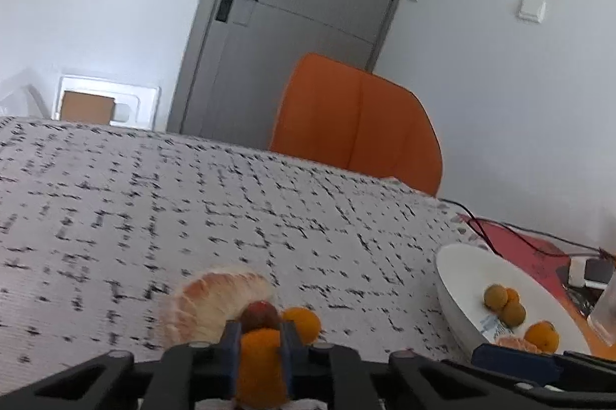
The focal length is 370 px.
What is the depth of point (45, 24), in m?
1.196
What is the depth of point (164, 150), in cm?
41.1
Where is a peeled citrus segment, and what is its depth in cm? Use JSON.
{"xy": [211, 307], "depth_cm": 20.6}
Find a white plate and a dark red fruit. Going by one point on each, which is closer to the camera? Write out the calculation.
White plate: at (461, 277), depth ≈ 32.7 cm
Dark red fruit: at (260, 315), depth ≈ 20.6 cm
Depths: 20.6 < 32.7
Closer to the camera: dark red fruit
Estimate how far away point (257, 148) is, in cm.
176.4
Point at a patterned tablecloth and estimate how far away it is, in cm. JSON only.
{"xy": [67, 217], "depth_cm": 25.0}
